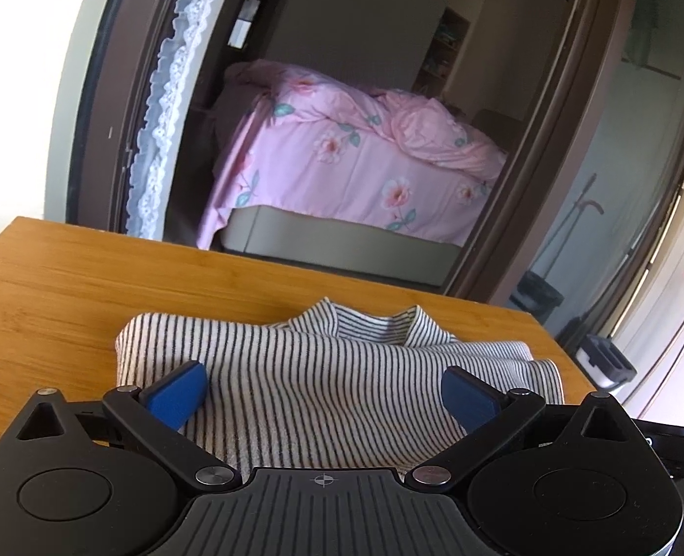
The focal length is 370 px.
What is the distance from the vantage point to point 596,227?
1214 mm

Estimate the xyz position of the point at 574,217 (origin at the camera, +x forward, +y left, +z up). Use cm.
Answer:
(129.3, -96.4, 24.7)

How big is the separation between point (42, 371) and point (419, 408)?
18.2 centimetres

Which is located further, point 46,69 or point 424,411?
point 46,69

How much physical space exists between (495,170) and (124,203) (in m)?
1.244

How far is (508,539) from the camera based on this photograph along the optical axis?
0.042m

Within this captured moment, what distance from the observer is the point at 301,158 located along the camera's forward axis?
3.479 ft

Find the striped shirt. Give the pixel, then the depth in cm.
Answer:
(321,373), 16.1 cm

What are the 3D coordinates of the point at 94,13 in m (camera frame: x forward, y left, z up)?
(0.245, 0.257, 0.283)

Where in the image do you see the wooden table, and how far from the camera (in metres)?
(50,299), 0.164 metres

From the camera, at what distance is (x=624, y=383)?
840 mm

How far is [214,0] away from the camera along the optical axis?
0.497 m

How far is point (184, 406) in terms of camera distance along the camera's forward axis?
11.6 cm

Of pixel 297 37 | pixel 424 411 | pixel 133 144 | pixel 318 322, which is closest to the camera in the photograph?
pixel 424 411

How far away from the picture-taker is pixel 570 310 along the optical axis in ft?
4.215

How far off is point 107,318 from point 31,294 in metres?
0.055

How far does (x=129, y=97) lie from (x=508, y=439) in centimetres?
47.9

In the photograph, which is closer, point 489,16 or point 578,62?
point 578,62

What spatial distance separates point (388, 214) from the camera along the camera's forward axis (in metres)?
1.294
